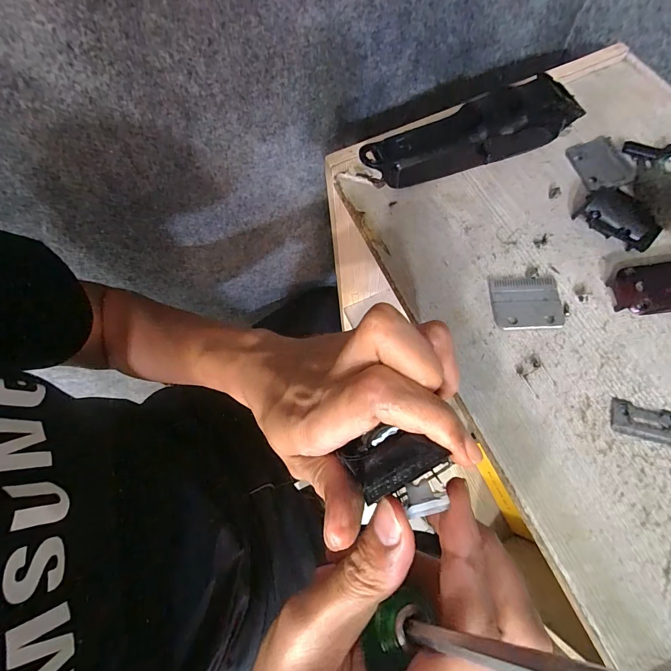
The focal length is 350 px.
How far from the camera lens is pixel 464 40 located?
1.359 ft

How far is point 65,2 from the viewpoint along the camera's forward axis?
251mm

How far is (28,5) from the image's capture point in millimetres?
245

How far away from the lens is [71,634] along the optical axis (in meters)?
0.21

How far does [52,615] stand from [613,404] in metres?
0.36

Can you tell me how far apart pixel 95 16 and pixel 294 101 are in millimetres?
183

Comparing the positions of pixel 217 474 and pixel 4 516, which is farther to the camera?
pixel 217 474

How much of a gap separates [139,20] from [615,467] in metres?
0.47

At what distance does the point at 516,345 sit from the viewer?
0.797ft

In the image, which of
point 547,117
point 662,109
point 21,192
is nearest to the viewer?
point 547,117

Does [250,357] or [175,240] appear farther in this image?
[175,240]

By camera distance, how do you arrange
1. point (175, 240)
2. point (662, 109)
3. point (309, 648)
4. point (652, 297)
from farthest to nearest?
point (175, 240) > point (662, 109) > point (652, 297) > point (309, 648)

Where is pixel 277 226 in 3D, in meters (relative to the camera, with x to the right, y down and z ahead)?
(-0.091, -0.172, 0.555)

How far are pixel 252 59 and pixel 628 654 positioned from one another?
0.51m

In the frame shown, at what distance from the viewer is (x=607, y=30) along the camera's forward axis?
36.2cm

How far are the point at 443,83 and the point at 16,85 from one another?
443 mm

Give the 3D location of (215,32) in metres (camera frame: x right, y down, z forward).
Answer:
(-0.104, -0.262, 0.305)

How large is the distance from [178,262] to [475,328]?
1.459 feet

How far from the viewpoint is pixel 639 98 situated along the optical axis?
0.31m

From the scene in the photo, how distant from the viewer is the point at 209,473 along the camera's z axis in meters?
0.41

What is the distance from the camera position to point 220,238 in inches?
20.50

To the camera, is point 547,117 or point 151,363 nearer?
point 547,117

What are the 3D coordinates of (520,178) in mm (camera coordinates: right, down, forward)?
(151, -128, 287)
